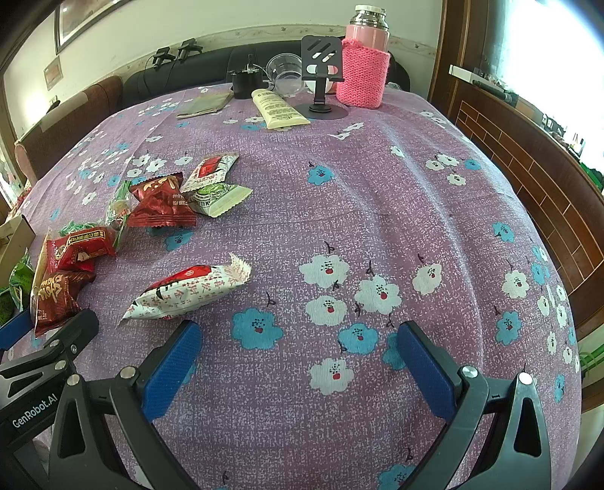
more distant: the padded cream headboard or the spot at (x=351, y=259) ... padded cream headboard not found
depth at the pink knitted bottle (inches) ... 9.7
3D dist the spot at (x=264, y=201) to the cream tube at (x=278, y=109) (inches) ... 6.6
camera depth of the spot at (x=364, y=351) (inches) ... 4.2
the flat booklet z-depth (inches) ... 12.6
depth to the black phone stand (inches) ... 9.7
